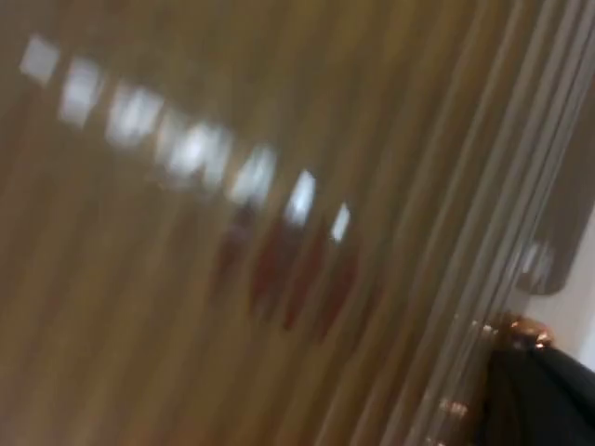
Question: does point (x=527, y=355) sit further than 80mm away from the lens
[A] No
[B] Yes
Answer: [B] Yes

